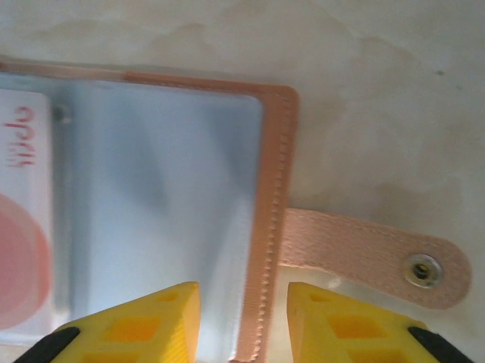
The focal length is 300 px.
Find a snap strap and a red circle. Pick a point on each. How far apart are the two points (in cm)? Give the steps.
Snap strap: at (364, 253), depth ≈ 10.4 cm
Red circle: at (23, 227), depth ≈ 10.1 cm
Gap in the image plane ≈ 11.9 cm
Depth gap = 10.4 - 10.1 = 0.3 cm
Total distance = √(gap in the image plane² + depth gap²) = √(11.9² + 0.3²) = 11.9 cm
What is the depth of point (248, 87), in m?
0.100
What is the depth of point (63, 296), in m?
0.106
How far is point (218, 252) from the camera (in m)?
0.104
